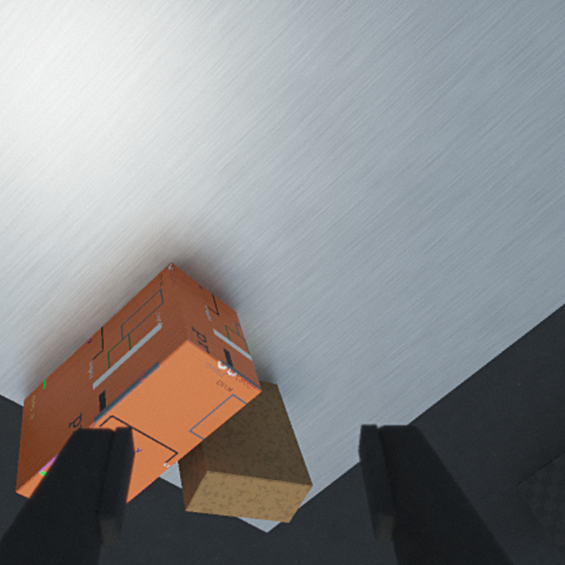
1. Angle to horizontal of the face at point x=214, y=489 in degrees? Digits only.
0
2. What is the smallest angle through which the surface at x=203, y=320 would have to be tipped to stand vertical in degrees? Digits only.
0
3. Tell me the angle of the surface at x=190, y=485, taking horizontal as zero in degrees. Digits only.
90
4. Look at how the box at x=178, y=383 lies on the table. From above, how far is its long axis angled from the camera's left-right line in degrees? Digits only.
41
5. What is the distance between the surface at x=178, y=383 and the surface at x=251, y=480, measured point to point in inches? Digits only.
3.3
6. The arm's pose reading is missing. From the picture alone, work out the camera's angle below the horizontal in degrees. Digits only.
53
